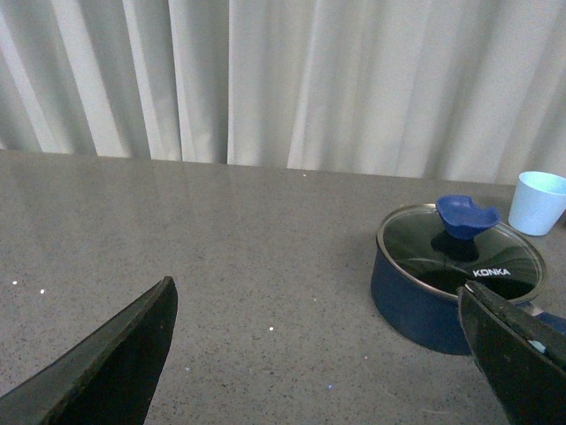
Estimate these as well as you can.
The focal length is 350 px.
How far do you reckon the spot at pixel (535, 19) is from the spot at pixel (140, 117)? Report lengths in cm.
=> 72.8 centimeters.
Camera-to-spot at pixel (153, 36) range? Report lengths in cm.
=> 63.0 centimeters.
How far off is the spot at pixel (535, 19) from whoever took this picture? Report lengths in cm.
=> 54.4 centimeters.
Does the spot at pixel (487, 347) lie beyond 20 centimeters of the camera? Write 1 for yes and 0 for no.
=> 0
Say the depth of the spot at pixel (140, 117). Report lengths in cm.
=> 74.2 centimeters.
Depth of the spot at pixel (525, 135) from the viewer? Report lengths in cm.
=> 67.4 centimeters.
